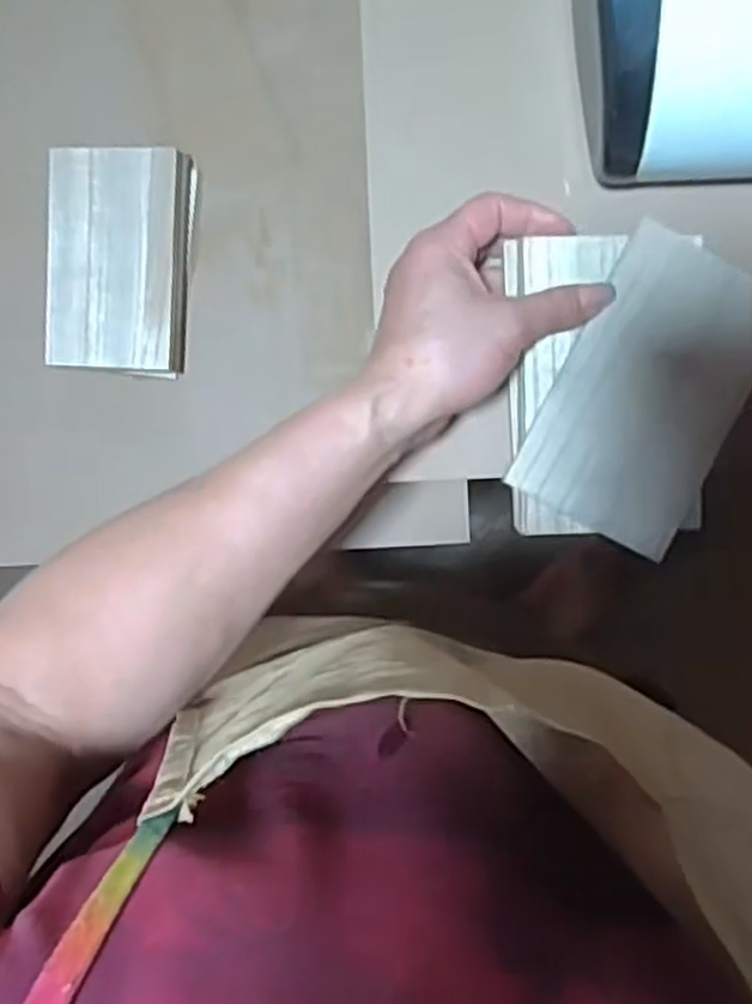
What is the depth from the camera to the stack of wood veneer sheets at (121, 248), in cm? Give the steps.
Edge pixels: (127, 147), (119, 373)
Real size parallel to the image plane ≈ 17.0 cm
Apparent size = √((127 - 119)² + (373 - 147)²) = 226 px
Focal length ≈ 890 px
Depth = focal length · real size / apparent size = 890 · 17.0 / 226 = 66.9 cm
